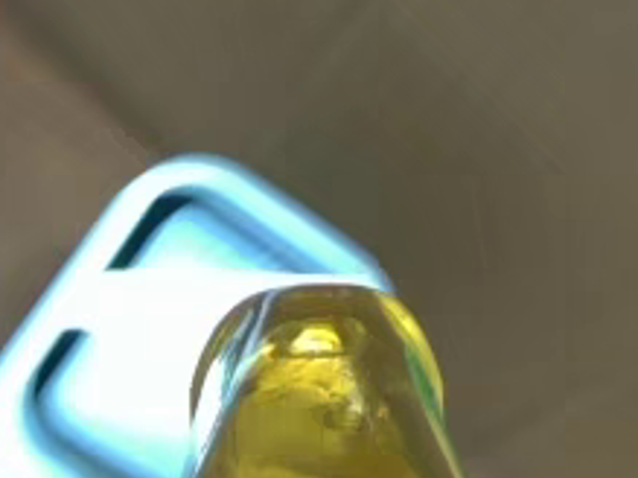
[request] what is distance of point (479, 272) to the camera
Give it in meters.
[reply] ~0.323 meters
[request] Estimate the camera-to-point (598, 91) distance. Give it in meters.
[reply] ~0.261 meters
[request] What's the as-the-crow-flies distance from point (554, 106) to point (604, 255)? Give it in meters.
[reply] ~0.051 meters
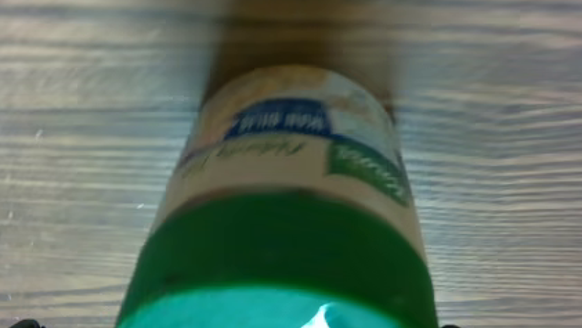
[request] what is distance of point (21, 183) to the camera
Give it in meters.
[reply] ~0.168 meters
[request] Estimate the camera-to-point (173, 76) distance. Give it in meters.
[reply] ~0.139 meters
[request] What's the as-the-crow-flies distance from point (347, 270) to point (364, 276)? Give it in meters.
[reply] ~0.003 meters
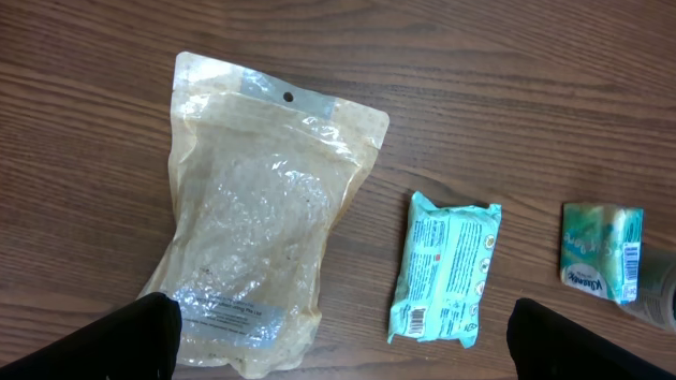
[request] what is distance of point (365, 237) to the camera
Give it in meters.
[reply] ~0.295 meters
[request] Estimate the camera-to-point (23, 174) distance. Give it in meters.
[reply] ~0.259 meters
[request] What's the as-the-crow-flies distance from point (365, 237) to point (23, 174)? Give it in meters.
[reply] ~0.266 meters
